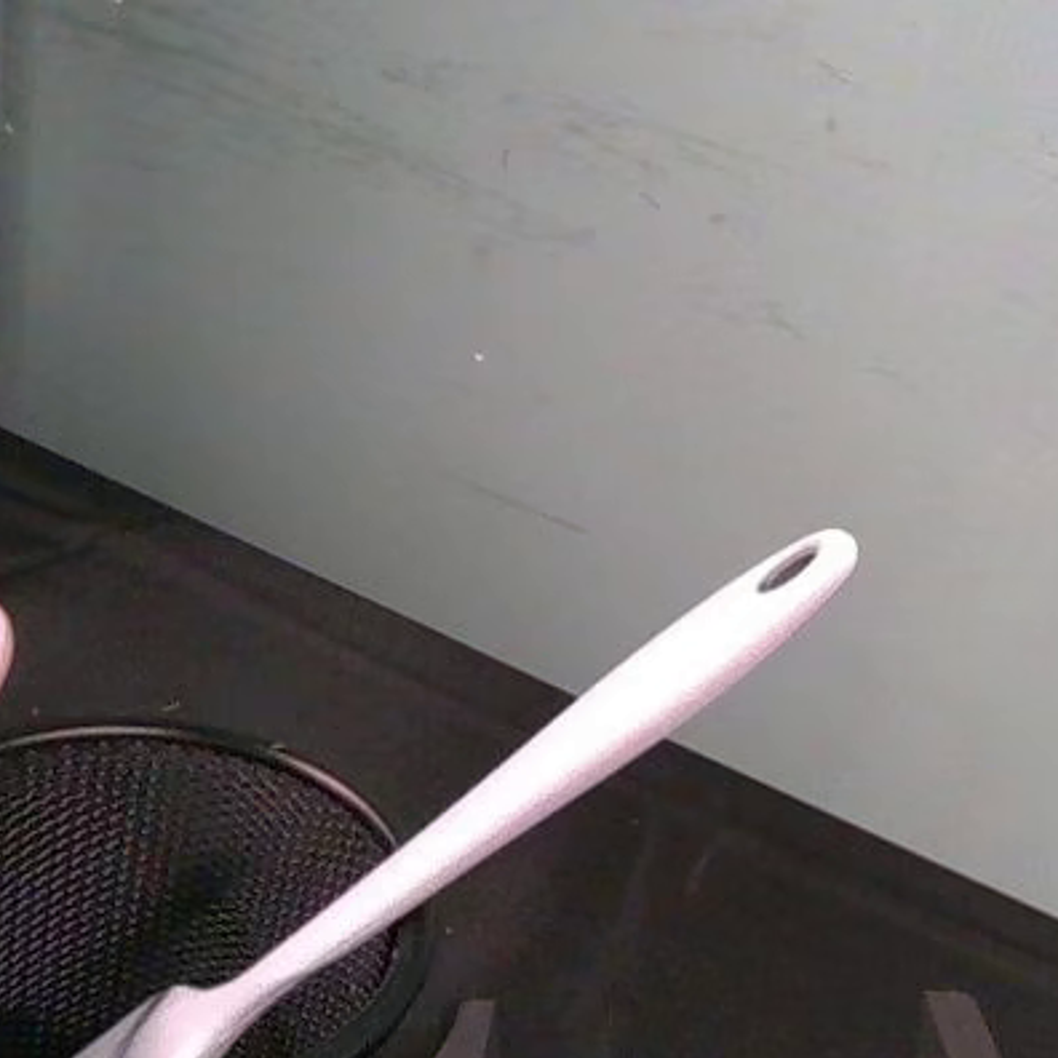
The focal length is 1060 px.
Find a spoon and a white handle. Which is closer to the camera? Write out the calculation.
Spoon: at (161, 1053), depth ≈ 17.9 cm
White handle: at (730, 629), depth ≈ 15.6 cm
Compare the depths: 15.6 < 17.9
Closer: white handle
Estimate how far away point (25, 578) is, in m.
0.40
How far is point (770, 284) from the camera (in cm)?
66.2
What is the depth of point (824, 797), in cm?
77.9
